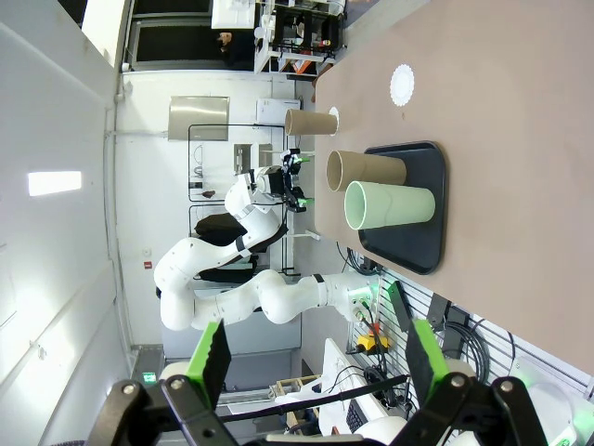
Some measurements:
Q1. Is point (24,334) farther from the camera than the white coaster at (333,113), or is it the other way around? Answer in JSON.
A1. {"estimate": "point (24,334)"}

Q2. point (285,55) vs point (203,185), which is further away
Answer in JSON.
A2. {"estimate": "point (203,185)"}

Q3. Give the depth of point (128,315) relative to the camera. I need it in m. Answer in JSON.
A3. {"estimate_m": 4.34}

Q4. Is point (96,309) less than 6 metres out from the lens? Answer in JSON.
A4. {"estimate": true}

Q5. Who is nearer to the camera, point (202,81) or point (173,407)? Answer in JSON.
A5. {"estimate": "point (173,407)"}

